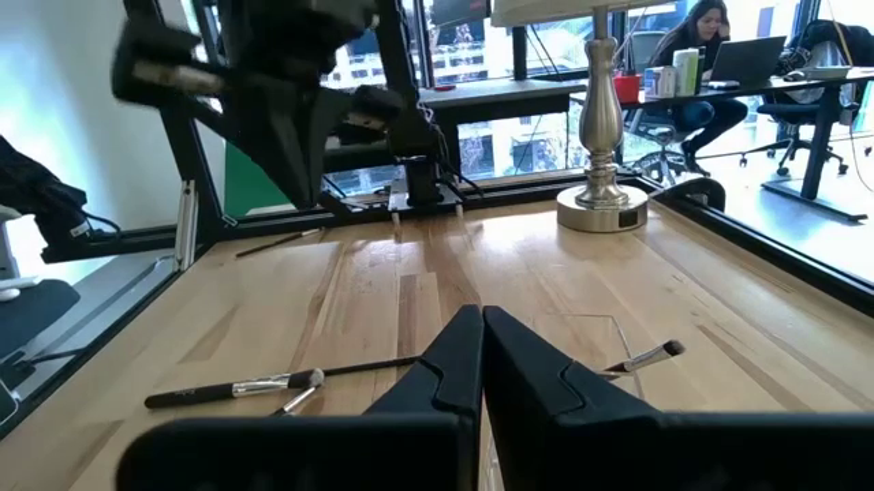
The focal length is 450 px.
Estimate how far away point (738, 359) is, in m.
0.349
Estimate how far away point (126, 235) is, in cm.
76.9
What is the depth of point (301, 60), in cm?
29.4
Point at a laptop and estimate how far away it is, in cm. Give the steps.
Pixel: (747, 59)
Edges: (714, 64), (777, 58)
Apparent size = sqrt((777 - 714)^2 + (64 - 58)^2) = 63 px
Actual size ≈ 34.8 cm
Depth = focal length * actual size / apparent size = 450 * 34.8 / 63 = 248.6 cm
